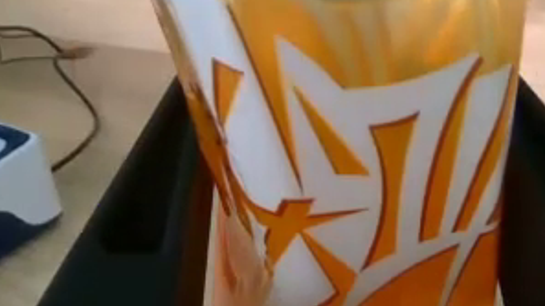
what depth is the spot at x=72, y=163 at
50.7 cm.
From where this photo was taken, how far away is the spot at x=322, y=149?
8.0 cm.
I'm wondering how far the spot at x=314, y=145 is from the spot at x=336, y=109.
0.6 cm.
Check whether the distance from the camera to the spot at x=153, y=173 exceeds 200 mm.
No.
